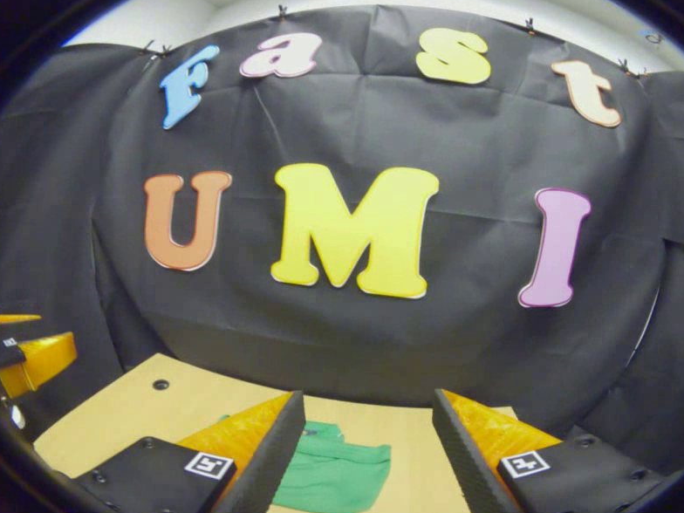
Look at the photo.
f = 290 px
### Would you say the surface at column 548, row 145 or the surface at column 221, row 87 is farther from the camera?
the surface at column 221, row 87

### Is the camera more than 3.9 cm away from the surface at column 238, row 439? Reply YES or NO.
YES

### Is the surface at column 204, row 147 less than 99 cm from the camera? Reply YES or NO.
YES

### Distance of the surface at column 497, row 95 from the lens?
around 49.3 cm

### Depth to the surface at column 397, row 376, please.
around 62.1 cm

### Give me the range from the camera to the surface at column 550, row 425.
around 54.4 cm

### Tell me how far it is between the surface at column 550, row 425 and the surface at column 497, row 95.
around 109.6 cm

